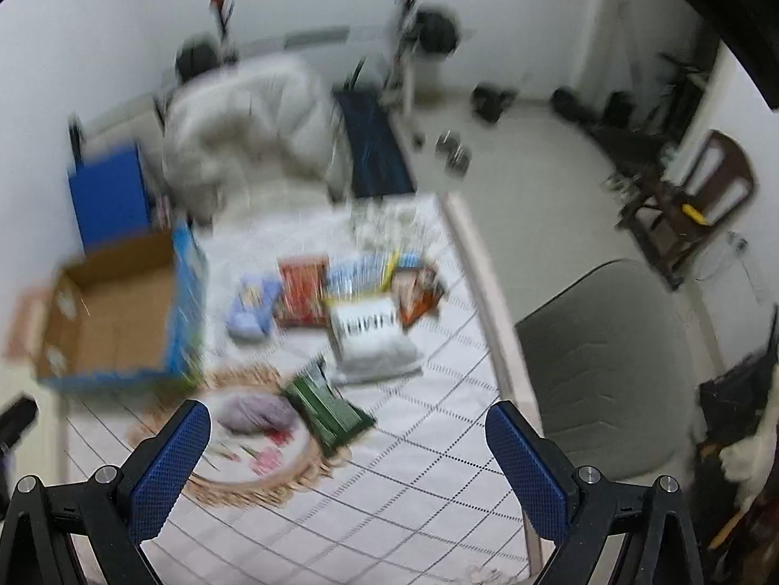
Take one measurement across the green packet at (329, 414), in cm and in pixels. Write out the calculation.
Physical size ≈ 12.9 cm
Edges: (296, 375), (353, 441)
Size in the image = √((353 - 296)² + (441 - 375)²) = 87 px
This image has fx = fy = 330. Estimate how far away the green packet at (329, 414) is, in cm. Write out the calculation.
Distance from the camera = focal length · physical size / size in the image = 330 · 12.9 / 87 = 48.9 cm
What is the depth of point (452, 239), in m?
0.593
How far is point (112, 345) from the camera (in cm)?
54.2
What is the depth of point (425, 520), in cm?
40.1
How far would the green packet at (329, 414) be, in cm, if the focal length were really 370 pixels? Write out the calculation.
Distance from the camera = focal length · physical size / size in the image = 370 · 12.9 / 87 = 54.9 cm
